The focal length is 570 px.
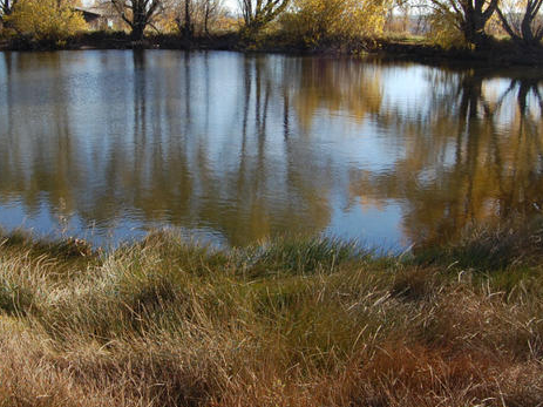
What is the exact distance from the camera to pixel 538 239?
596 centimetres

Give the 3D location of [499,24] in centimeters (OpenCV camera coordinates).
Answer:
(1103, -884, 2878)

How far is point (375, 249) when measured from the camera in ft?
19.7

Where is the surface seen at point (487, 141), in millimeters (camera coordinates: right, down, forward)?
(4065, -1217, 11379)

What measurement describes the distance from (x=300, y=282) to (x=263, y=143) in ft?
20.3

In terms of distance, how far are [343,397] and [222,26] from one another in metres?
36.8

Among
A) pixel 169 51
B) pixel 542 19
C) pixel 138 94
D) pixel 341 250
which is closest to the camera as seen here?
pixel 341 250

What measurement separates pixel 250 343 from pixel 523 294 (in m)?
2.48

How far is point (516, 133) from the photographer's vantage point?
40.0 ft

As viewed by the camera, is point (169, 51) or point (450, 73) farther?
point (169, 51)

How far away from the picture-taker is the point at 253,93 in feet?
54.1

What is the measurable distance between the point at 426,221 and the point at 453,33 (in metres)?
22.6

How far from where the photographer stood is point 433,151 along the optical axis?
10.4 meters

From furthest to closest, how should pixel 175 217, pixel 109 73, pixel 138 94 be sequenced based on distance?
pixel 109 73 → pixel 138 94 → pixel 175 217

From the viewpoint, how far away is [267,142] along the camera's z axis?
34.5 ft

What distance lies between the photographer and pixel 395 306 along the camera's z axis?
13.0 ft

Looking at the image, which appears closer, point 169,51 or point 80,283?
point 80,283

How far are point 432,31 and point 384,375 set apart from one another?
2794 cm

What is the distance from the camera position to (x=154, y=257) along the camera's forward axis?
4792mm

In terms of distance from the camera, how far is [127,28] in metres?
39.5

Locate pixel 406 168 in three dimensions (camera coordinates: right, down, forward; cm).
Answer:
(208, -57, 921)

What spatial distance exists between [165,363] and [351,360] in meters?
0.96
